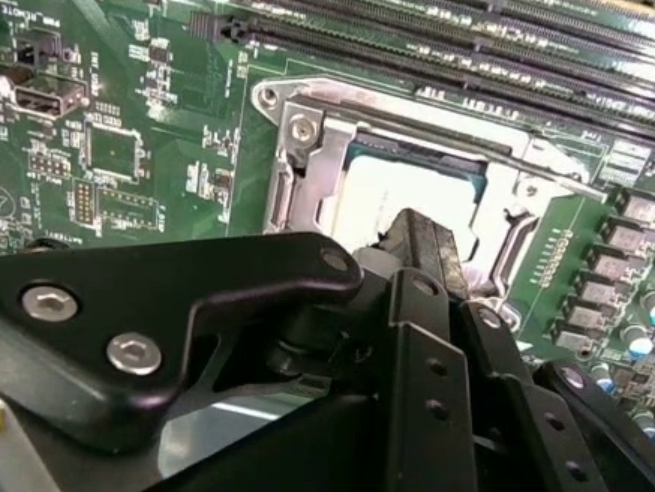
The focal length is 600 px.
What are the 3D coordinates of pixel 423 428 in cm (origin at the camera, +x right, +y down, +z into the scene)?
(1.3, 2.4, 7.6)

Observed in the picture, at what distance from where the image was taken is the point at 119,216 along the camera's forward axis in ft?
0.677

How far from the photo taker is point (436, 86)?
0.168m

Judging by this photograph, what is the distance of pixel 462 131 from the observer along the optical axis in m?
0.173

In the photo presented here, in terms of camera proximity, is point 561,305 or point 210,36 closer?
point 210,36

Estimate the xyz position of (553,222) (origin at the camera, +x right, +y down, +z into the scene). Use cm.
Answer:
(7.2, -0.7, 18.5)

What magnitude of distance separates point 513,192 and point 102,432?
14.1cm

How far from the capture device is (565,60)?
160mm

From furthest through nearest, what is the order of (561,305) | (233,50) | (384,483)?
1. (561,305)
2. (233,50)
3. (384,483)

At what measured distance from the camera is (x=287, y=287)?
0.100m

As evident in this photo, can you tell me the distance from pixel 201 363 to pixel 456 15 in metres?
0.114

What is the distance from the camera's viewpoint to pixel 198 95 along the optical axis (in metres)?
0.182

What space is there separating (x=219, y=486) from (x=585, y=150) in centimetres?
14.9

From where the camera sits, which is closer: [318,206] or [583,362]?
[318,206]

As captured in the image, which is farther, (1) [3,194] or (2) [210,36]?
(1) [3,194]

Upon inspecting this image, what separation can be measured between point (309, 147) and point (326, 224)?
0.96 inches

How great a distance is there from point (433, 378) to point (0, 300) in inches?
2.30

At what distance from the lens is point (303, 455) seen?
7.4cm

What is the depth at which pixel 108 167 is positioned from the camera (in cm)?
19.8

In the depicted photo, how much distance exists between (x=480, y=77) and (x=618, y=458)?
0.108 meters

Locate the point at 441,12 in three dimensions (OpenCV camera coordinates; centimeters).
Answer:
(3.0, -6.1, 15.8)

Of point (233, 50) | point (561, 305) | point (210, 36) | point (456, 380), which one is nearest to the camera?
point (456, 380)

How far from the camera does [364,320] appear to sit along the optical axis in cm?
11.0
